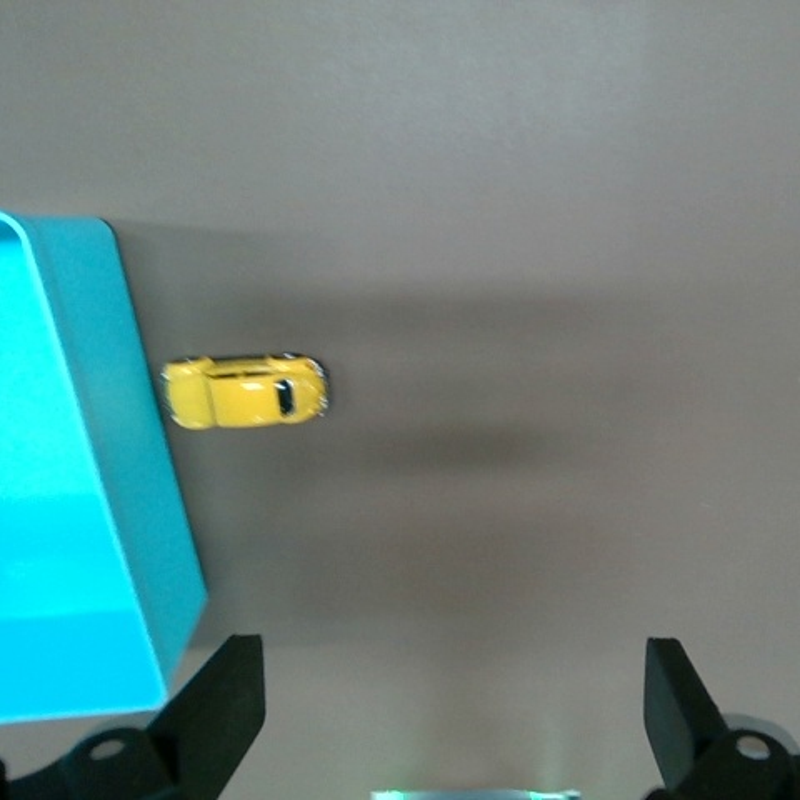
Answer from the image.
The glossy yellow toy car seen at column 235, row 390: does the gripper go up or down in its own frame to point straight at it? Up.
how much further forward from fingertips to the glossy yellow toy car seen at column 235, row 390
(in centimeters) 27.0 cm.
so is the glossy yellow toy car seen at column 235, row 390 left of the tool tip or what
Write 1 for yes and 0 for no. 1
